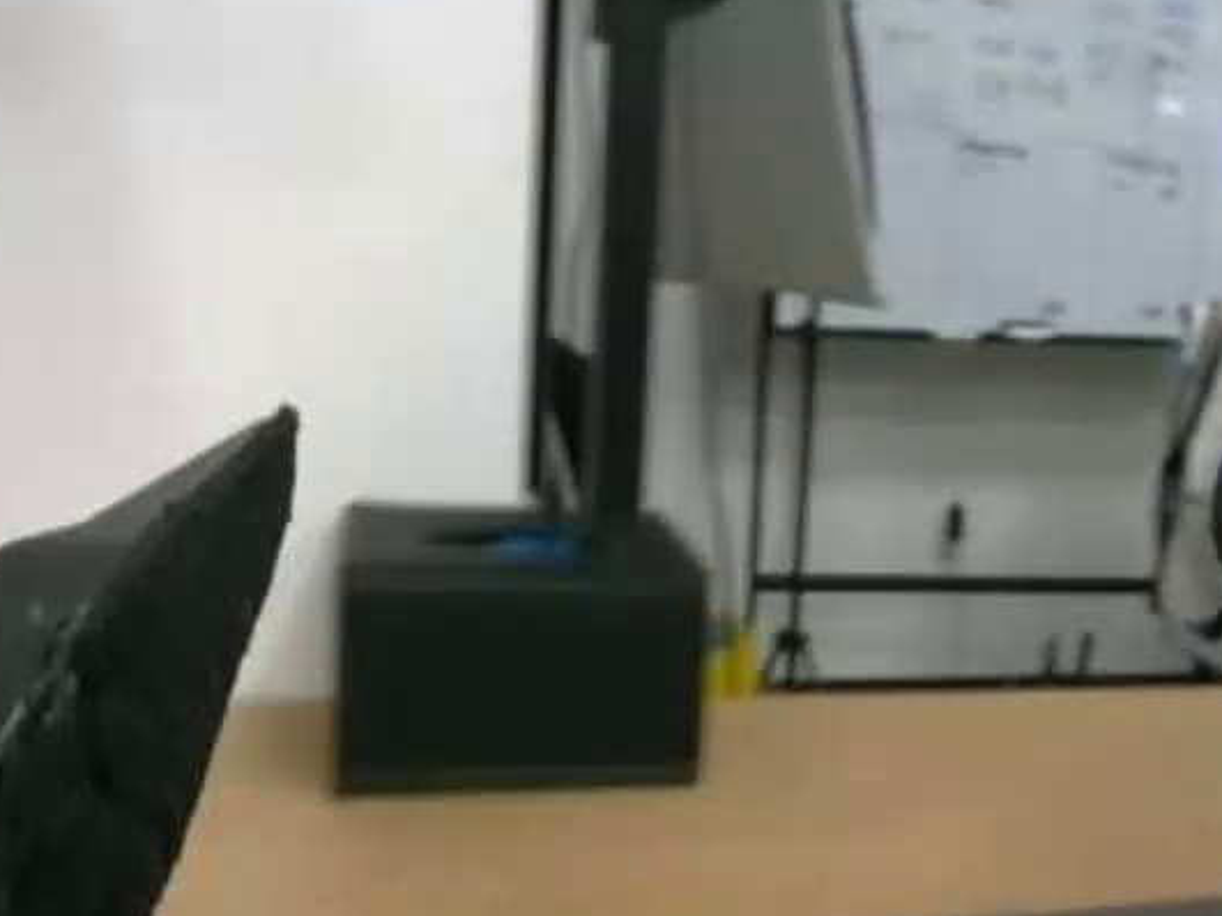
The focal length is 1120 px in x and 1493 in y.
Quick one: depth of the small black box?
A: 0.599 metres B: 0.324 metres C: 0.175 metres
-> A
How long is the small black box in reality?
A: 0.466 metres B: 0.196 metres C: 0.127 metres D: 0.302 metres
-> B
